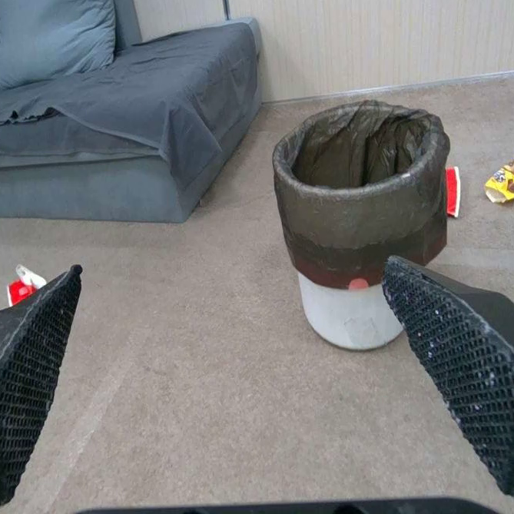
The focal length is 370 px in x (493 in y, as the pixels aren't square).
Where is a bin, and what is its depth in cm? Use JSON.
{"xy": [333, 159], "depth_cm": 76.3}
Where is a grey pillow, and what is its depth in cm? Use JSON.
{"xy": [54, 8], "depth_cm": 157.2}
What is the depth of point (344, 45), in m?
1.509
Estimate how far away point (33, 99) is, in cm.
134.2
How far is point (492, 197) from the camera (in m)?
0.877
